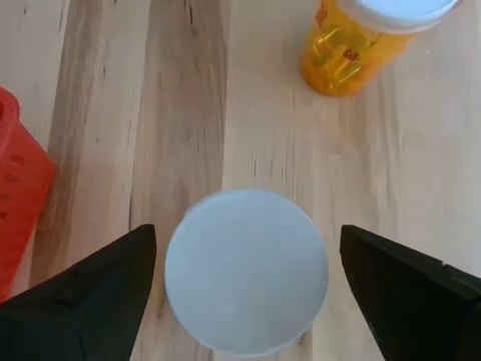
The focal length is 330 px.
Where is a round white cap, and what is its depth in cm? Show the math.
Position in the image: (247, 260)
Edges: (164, 276), (326, 269)
Span in pixels = sqrt((326 - 164)**2 + (276 - 269)**2) = 162 px
True span ~ 4.4 cm
Depth = focal length * true span / span in pixels = 330 * 4.4 / 162 = 9.0 cm
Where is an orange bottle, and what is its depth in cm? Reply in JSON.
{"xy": [364, 29], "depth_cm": 11.1}
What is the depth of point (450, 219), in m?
0.156
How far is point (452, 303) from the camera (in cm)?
6.1
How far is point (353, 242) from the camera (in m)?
0.096
